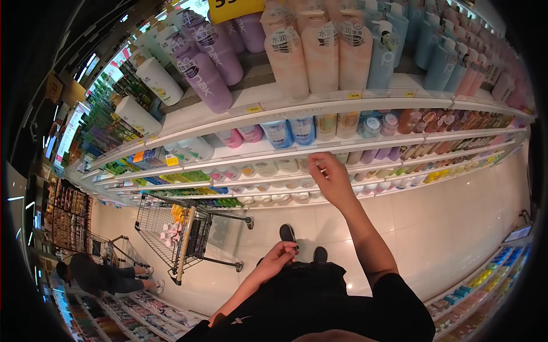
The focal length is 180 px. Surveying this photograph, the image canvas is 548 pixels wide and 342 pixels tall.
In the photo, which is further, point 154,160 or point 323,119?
point 154,160

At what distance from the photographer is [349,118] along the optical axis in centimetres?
58.3

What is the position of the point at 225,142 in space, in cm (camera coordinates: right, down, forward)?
(-22.1, -9.3, 74.7)

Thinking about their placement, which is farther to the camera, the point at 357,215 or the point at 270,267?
the point at 270,267

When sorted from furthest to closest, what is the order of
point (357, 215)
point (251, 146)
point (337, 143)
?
point (251, 146) > point (337, 143) > point (357, 215)

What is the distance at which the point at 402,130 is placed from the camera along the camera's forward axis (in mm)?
618

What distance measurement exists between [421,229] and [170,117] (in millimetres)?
2323

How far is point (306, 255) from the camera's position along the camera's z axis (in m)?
1.543

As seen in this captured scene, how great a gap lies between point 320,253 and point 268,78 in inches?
62.56

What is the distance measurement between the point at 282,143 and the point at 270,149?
6.3cm

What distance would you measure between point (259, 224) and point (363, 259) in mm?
1535

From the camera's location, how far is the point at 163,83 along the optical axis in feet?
1.552

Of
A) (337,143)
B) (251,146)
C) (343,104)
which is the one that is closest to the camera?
(343,104)

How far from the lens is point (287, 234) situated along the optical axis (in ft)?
5.280

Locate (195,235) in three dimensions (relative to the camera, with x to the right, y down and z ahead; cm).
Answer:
(-60.3, 53.4, 113.1)

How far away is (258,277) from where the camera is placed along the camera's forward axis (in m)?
0.414

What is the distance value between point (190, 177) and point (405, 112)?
4.110 feet

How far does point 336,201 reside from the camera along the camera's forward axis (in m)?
0.402

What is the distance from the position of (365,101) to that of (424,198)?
155.0 cm

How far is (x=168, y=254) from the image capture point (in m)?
0.985

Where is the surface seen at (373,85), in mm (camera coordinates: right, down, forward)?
(285, -227, 414)

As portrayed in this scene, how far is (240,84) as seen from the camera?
1.716 ft

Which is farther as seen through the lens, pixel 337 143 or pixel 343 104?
pixel 337 143
